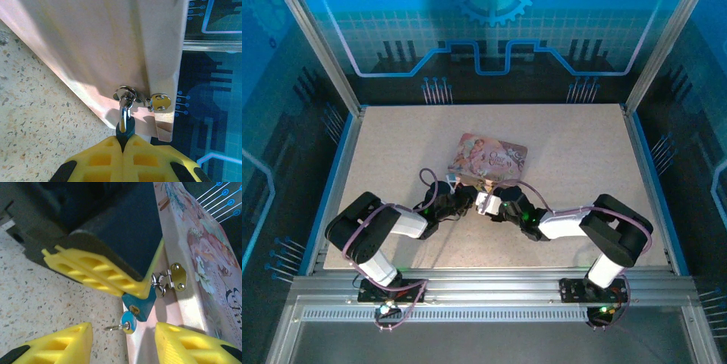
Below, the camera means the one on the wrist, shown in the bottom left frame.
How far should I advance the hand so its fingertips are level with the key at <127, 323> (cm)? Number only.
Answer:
1.0
